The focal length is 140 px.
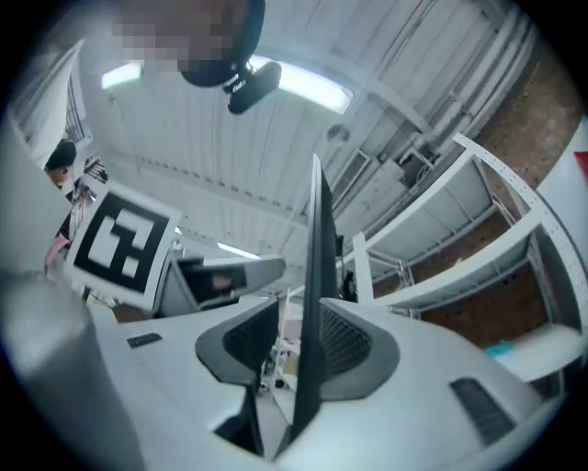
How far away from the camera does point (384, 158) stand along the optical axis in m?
1.271

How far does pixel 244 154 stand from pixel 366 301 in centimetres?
197.4

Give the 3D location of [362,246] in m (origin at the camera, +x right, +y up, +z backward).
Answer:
(0.497, -0.092, -0.996)

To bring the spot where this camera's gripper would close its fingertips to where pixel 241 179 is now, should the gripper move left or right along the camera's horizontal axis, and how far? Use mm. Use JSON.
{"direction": "left", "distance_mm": 814}

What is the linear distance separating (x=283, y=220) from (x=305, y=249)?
1.243m

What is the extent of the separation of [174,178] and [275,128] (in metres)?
1.858

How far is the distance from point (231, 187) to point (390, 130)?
88.14 inches

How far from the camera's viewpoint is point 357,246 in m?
1.038

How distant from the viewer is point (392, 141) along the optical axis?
3.792ft

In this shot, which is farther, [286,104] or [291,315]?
[291,315]

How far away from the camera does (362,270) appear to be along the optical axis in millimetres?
899

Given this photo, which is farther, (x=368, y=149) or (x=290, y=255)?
(x=290, y=255)

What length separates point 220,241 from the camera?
3438mm

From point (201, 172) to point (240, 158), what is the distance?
786mm

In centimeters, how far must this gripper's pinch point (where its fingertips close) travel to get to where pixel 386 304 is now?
78.4

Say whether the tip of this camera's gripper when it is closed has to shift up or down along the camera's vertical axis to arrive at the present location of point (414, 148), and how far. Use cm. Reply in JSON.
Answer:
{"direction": "up", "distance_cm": 79.1}

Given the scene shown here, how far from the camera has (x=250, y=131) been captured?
133.3cm

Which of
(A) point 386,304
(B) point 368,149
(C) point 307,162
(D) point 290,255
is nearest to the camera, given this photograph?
(A) point 386,304

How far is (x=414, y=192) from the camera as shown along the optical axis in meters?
1.138

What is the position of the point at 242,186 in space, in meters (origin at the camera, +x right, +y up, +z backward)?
(-0.837, 0.727, -1.980)

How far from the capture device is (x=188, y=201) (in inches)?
93.96

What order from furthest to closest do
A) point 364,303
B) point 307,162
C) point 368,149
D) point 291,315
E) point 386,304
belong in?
1. point 291,315
2. point 307,162
3. point 368,149
4. point 364,303
5. point 386,304

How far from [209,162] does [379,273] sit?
2.636 m

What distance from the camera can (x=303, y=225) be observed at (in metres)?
2.150

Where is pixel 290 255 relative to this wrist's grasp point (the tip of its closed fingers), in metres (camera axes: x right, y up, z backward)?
(-0.147, -0.483, -3.344)

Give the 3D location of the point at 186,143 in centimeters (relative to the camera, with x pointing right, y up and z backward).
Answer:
(-157.0, 128.7, -144.8)
